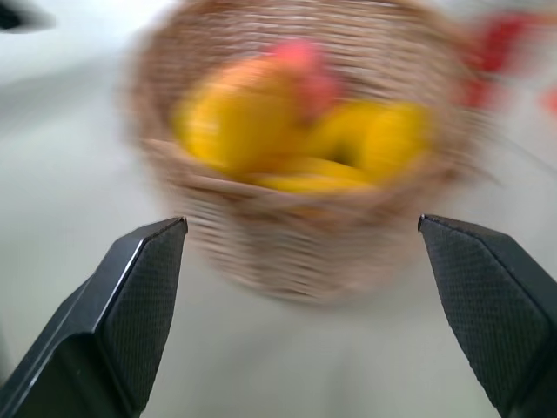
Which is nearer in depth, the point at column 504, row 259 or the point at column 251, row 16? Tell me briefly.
The point at column 504, row 259 is nearer.
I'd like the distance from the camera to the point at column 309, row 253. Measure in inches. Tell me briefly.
It's roughly 6.0 inches from the lens.
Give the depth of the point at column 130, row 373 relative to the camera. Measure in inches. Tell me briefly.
The camera is 2.5 inches from the point at column 130, row 373.
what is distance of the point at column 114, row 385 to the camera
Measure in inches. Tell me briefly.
Looks like 2.4 inches.
